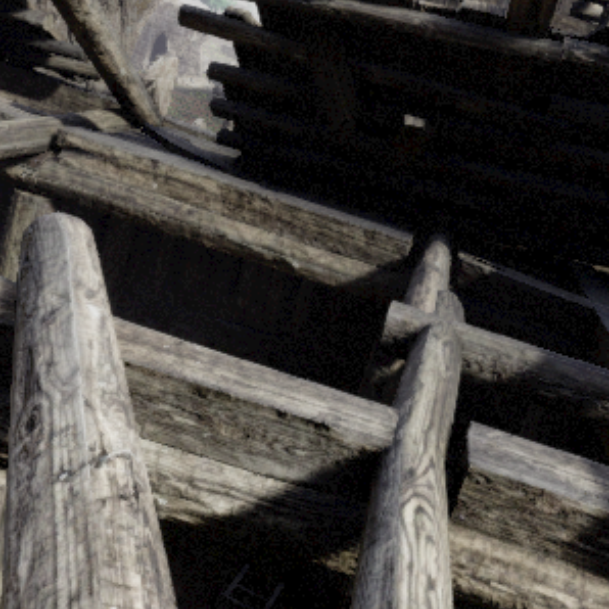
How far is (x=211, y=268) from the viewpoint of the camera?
1096 centimetres

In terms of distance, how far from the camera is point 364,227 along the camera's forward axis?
740cm

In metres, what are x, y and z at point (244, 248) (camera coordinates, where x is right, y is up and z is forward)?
(-0.67, 0.69, 7.75)

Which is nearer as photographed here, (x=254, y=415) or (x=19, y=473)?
(x=19, y=473)

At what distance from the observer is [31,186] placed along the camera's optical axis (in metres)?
8.16

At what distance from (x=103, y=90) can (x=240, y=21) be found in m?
19.1

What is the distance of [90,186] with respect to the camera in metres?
7.95

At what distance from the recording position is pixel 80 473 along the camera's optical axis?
234 centimetres

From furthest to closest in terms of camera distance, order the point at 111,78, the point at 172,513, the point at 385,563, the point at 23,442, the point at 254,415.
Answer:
the point at 111,78, the point at 172,513, the point at 254,415, the point at 385,563, the point at 23,442

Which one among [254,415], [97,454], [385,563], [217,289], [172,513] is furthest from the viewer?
[217,289]

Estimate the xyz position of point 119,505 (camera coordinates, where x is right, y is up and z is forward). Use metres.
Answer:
(-0.54, -0.58, 2.25)

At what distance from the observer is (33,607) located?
1960 millimetres

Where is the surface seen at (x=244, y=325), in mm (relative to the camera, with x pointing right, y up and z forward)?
(-932, -267, 11230)

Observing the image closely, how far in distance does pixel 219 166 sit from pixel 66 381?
5.86m

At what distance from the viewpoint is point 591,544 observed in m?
3.62

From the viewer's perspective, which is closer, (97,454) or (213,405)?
(97,454)

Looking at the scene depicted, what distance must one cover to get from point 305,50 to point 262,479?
419cm

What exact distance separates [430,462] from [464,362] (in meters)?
1.86

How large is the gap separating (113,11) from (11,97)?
13.5 m

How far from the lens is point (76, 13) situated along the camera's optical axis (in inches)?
283

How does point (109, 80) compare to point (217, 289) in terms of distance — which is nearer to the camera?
point (109, 80)

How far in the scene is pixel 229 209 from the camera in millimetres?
7689

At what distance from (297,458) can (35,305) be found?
1563 millimetres
